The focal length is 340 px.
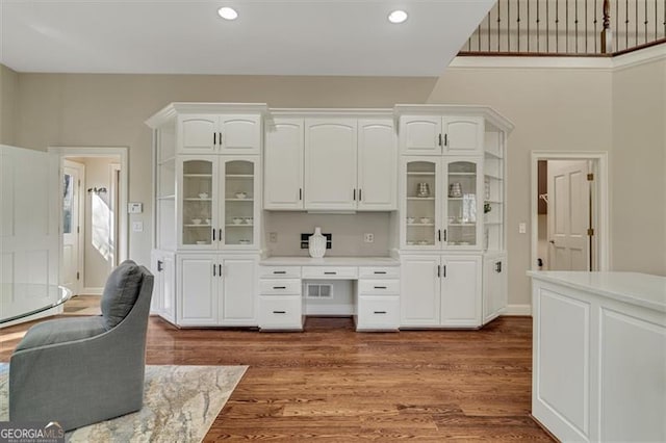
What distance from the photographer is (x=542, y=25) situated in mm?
4902

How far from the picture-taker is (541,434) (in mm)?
1952

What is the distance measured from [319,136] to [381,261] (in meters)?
1.60

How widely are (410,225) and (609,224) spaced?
276 centimetres

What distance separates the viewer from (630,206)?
4.26m

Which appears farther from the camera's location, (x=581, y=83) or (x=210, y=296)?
(x=581, y=83)

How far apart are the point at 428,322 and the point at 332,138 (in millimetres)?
2341

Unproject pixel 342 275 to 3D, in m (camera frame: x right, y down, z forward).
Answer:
(0.11, 0.59, 3.73)

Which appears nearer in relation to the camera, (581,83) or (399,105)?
(399,105)

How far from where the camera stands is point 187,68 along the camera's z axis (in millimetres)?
4137

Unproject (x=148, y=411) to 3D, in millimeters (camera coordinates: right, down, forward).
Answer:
(-1166, 1198, 2123)

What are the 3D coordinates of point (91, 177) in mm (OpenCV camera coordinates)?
(-3882, -710, 5398)

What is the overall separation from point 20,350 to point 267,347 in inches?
73.0

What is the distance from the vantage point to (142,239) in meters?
4.32

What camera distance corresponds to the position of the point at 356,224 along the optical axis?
4.26 metres

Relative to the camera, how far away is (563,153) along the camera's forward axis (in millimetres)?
4379

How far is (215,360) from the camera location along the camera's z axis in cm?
295

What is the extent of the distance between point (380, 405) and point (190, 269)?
97.3 inches

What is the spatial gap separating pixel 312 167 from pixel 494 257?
2.40 meters

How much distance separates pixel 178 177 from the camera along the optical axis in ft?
12.4
